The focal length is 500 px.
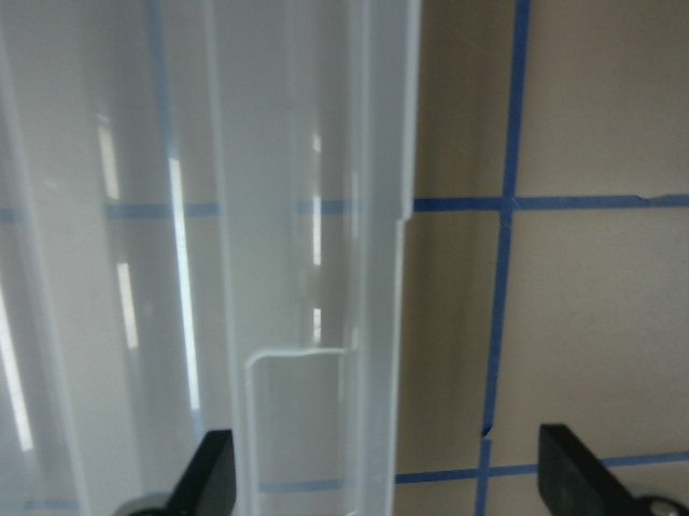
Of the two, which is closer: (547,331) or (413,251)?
(413,251)

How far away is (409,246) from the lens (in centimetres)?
37.2

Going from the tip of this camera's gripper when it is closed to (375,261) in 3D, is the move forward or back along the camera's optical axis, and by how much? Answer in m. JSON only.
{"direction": "forward", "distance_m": 0.048}

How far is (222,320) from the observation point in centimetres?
37.3

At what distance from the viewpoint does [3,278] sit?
0.35 m

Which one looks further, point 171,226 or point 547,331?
point 547,331

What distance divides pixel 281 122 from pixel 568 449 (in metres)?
0.27

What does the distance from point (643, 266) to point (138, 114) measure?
0.39 meters

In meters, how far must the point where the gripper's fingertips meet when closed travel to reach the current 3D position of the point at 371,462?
0.09

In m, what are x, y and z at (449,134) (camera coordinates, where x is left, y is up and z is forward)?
(-0.072, 0.086, 0.351)

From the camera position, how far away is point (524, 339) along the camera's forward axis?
0.41 metres

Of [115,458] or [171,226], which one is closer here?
[171,226]

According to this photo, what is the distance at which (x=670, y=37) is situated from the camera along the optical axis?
13.66 inches

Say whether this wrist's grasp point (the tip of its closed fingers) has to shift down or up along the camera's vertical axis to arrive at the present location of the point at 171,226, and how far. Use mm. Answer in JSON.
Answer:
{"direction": "up", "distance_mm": 80}

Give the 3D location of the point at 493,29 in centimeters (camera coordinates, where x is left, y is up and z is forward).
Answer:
(-9.8, 15.3, 33.3)

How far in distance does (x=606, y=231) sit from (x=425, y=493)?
26.9 cm

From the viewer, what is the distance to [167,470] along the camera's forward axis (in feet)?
1.33

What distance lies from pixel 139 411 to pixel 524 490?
0.34 m

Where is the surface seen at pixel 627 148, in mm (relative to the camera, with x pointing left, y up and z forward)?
(-207, 81, 368)

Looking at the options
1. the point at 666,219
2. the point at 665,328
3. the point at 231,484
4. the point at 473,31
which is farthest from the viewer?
the point at 665,328

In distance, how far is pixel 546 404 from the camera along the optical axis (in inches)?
16.80

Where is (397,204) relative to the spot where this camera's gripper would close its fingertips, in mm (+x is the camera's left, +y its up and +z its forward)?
(-10, 81, 55)

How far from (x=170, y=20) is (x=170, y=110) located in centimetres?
5.4

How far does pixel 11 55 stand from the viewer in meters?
0.31

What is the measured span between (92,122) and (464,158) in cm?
25.2

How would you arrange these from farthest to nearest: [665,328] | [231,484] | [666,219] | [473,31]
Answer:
[665,328]
[666,219]
[473,31]
[231,484]

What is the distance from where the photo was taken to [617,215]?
1.256 ft
